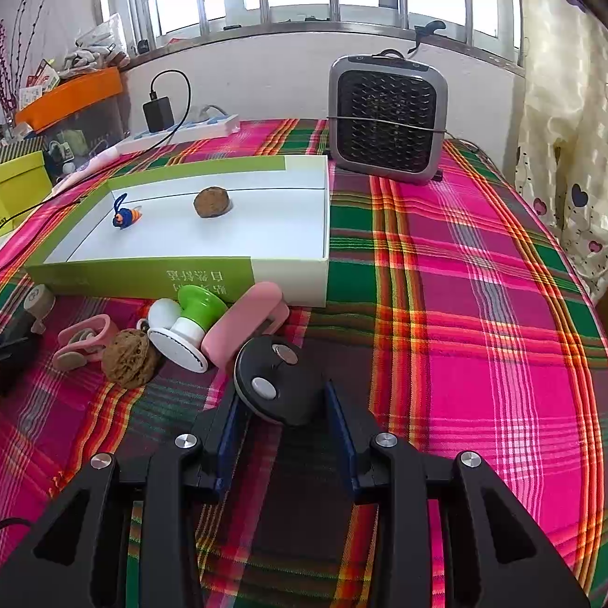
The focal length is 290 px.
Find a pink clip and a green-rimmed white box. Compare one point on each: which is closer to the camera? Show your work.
Pink clip: pixel (261, 302), depth ≈ 13.6 cm
Green-rimmed white box: pixel (272, 235), depth ≈ 20.6 cm
Comparison: 13.6 < 20.6
Closer: pink clip
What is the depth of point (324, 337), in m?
0.15
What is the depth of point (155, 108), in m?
0.39
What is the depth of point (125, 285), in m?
0.17
